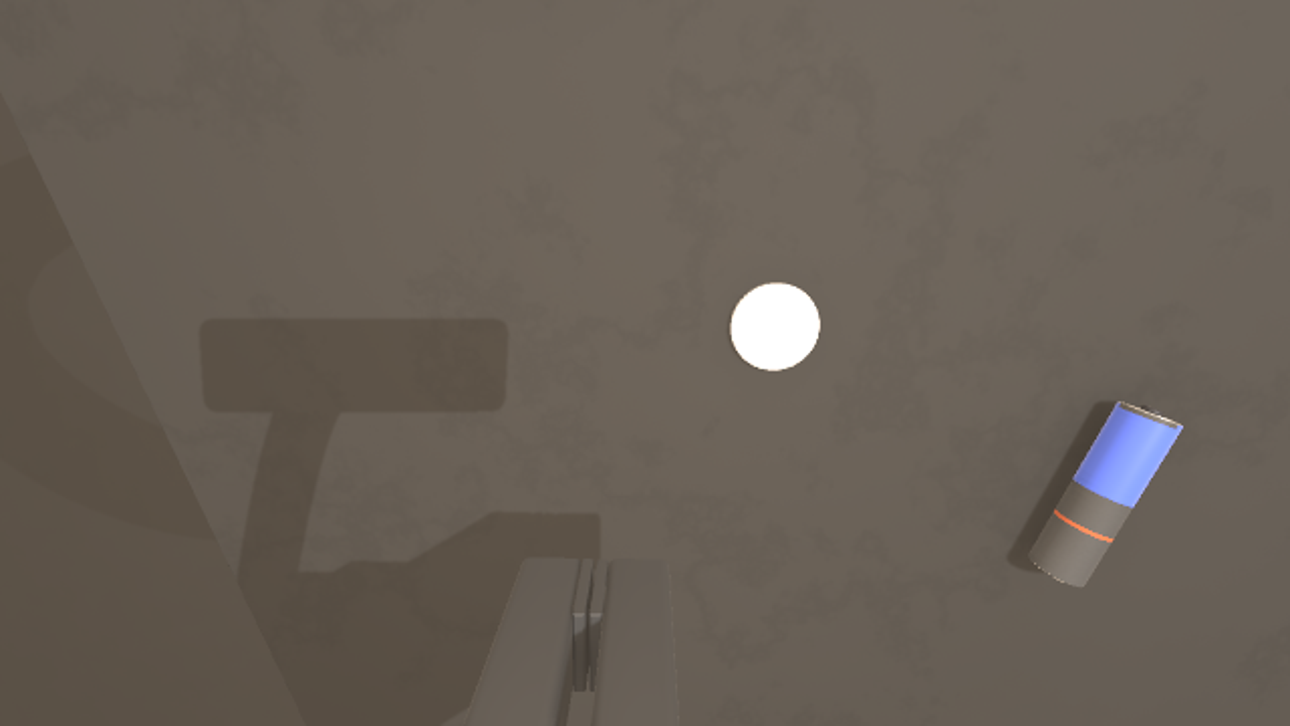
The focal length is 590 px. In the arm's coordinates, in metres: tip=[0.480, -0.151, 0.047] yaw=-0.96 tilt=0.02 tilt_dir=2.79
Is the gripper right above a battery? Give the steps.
Battery: pixel (1103, 493)
Spot straight below the gripper: (610, 500)
Error right in the picture ≈ 0.130 m
Error up in the picture ≈ 0.011 m
Picture right, in the arm's axes = (cos(yaw), sin(yaw)) = (cos(-0.96), sin(-0.96)) = (0.574, -0.819)
Picture up, in the arm's axes = (-sin(yaw), cos(yaw)) = (0.819, 0.574)
Move = error right × picture right + error up × picture up = 0.130 × (0.574, -0.819) + 0.011 × (0.819, 0.574) = (0.084, -0.100) m
New position = tip + move = (0.480, -0.151) + (0.084, -0.100) = (0.564, -0.251) m
Distance to move = √(0.084² + (-0.100)²) = 0.131 m
Lined up (within 0.02 m)? 0.131 ≥ 0.02, so no
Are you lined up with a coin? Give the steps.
Coin: pixel (775, 325)
Spot straight below the gripper: (610, 500)
Error right in the picture ≈ 0.043 m
Error up in the picture ≈ 0.053 m
Picture right, in the arm's axes = (cos(yaw), sin(yaw)) = (cos(-0.96), sin(-0.96)) = (0.574, -0.819)
Picture up, in the arm's axes = (-sin(yaw), cos(yaw)) = (0.819, 0.574)
Move = error right × picture right + error up × picture up = 0.043 × (0.574, -0.819) + 0.053 × (0.819, 0.574) = (0.068, -0.005) m
New position = tip + move = (0.480, -0.151) + (0.068, -0.005) = (0.548, -0.156) m
Distance to move = √(0.068² + (-0.005)²) = 0.068 m
Lined up (within 0.02 m)? 0.068 ≥ 0.02, so no
